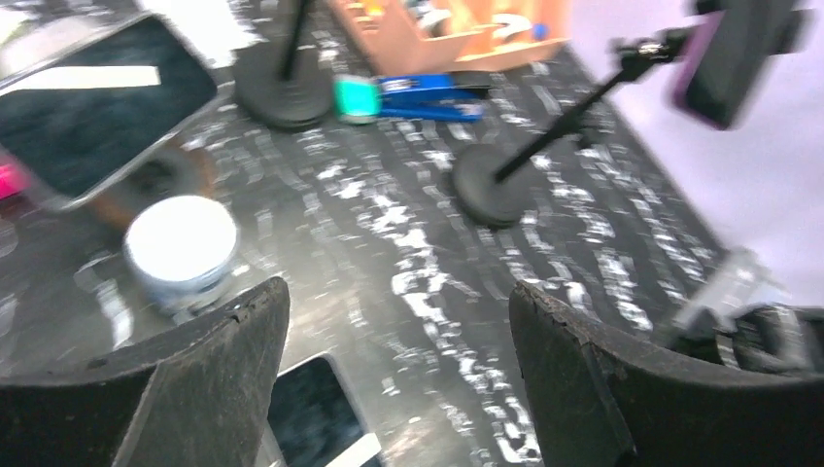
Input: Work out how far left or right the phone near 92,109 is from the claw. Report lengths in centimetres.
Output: 19.6 cm left.
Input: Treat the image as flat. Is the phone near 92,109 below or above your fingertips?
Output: Above.
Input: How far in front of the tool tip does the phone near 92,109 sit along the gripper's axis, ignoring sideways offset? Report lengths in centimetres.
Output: 14.9 cm.
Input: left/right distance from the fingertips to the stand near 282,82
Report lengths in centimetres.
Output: 12.5 cm left.
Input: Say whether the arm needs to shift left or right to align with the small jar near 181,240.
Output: Left.
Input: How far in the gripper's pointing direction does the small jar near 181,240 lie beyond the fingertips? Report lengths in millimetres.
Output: 95 mm.
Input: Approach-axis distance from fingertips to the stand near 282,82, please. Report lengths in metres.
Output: 0.319 m.
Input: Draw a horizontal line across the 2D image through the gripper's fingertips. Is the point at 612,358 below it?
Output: Yes.
